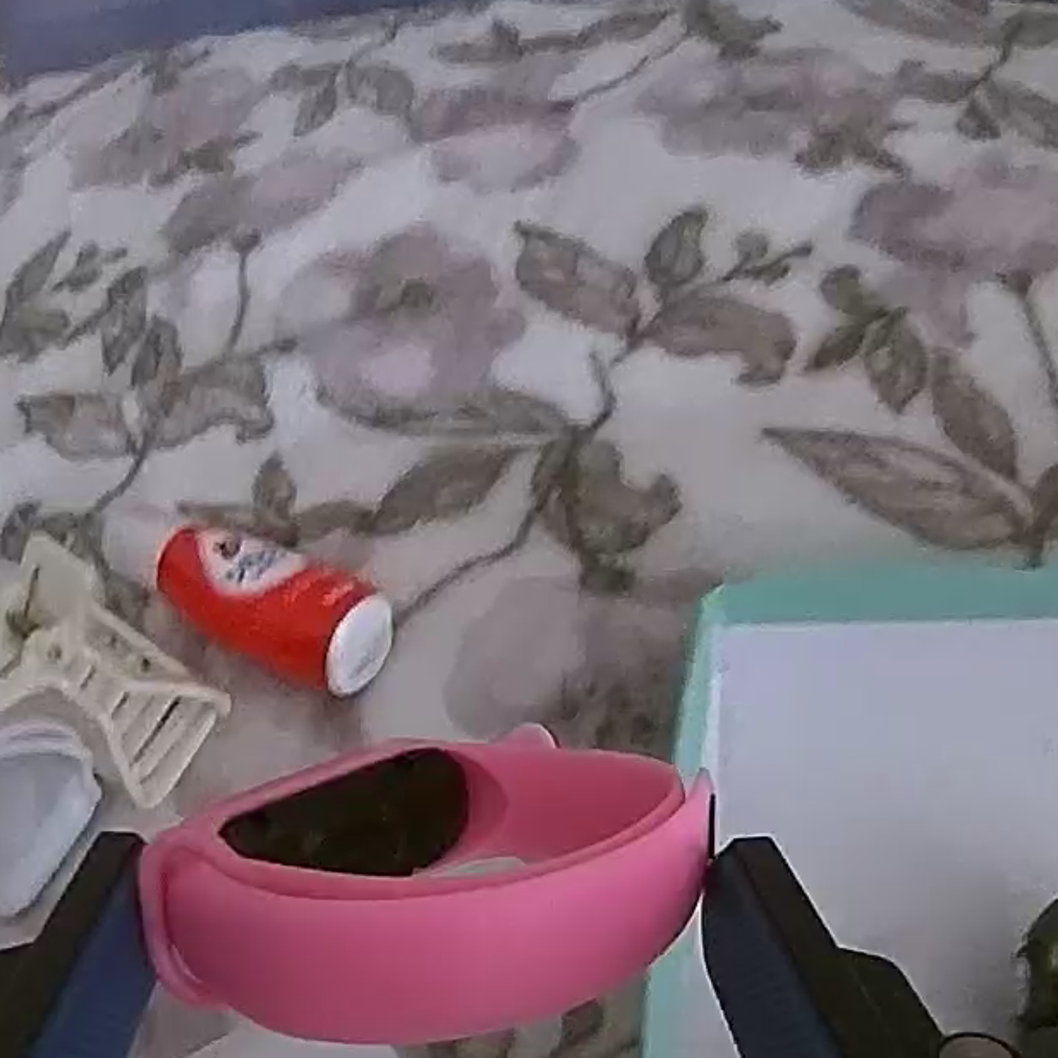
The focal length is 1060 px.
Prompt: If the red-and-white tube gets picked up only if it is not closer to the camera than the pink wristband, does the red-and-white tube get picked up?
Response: Yes

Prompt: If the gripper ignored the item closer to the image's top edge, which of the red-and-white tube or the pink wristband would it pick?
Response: The pink wristband

